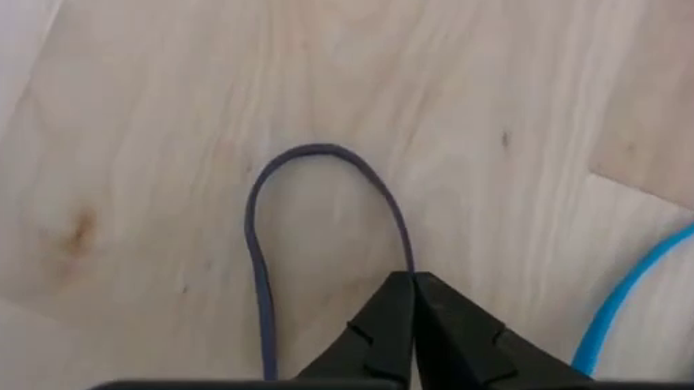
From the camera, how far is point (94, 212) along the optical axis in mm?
108

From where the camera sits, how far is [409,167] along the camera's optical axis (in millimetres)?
112

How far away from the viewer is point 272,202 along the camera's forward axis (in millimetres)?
110

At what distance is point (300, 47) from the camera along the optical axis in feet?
0.36

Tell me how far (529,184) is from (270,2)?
0.08 meters

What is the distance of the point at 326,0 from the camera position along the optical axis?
0.11 m

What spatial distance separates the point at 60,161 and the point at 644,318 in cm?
15.5

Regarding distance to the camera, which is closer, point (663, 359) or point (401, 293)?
point (401, 293)

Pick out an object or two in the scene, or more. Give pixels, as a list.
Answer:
- grey rubber band (262, 239)
- blue band (691, 273)

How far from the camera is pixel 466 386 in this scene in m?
0.06

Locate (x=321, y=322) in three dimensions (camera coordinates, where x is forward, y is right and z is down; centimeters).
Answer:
(11.0, -0.6, 3.2)

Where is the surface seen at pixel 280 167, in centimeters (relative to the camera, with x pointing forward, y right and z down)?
(11.0, -1.6, -0.7)

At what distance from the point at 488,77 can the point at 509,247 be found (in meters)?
0.04

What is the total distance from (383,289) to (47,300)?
0.08 meters

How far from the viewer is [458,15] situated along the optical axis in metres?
0.11

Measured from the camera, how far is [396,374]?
0.06 m

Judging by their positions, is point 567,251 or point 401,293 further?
point 567,251
